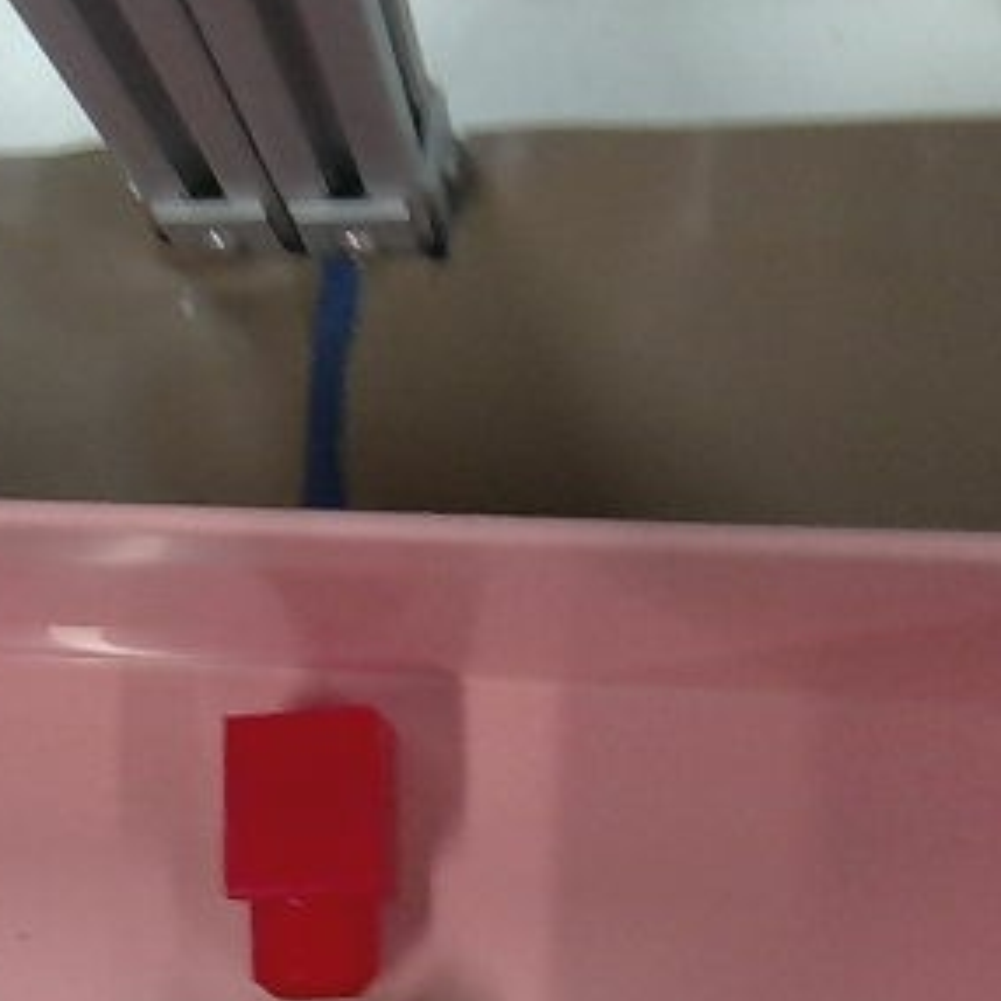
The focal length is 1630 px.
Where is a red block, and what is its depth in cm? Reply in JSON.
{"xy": [302, 775], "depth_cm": 33.2}
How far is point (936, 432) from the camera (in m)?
0.36
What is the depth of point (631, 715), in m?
0.35
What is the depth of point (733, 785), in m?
0.35
